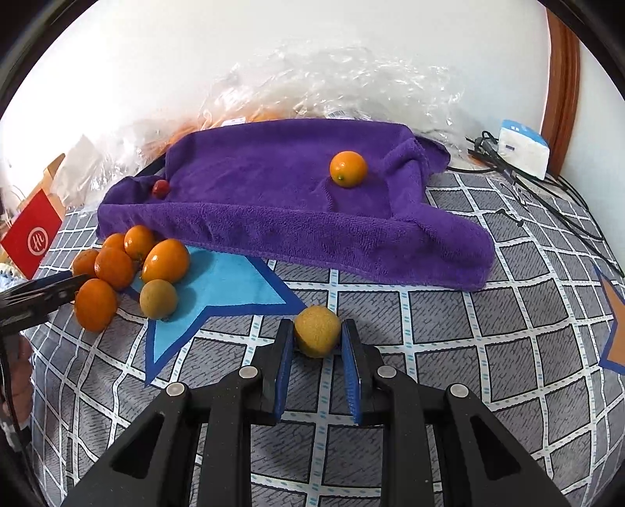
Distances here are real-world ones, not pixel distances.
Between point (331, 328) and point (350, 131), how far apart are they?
0.248 meters

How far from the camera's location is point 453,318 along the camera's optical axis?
120 mm

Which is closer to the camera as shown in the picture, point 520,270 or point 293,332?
point 293,332

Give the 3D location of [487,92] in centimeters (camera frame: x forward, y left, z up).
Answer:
(28.1, -32.6, 33.2)

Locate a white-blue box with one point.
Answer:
(523, 146)

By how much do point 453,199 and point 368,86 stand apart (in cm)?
23.1

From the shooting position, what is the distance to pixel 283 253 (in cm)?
15.5

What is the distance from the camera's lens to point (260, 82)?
0.316 metres

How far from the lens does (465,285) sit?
0.425 feet

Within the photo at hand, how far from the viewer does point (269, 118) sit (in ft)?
1.047

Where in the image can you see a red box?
[33, 238]

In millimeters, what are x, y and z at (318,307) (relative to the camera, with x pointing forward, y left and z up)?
(117, -1, -21)

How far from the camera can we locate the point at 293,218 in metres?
0.135

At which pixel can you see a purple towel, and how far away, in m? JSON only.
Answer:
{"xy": [273, 187], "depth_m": 0.217}

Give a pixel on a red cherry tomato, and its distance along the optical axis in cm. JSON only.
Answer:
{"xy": [160, 188], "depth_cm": 22.5}

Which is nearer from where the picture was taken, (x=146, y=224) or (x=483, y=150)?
(x=146, y=224)

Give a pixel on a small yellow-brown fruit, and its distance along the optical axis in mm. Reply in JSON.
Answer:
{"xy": [316, 330], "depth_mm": 107}

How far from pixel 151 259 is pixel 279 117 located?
11.72 inches

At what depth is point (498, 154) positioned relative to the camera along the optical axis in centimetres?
25.7

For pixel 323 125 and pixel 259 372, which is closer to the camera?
pixel 259 372

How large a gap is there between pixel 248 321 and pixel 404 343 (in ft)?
0.287

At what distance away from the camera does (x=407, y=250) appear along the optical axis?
0.420 ft
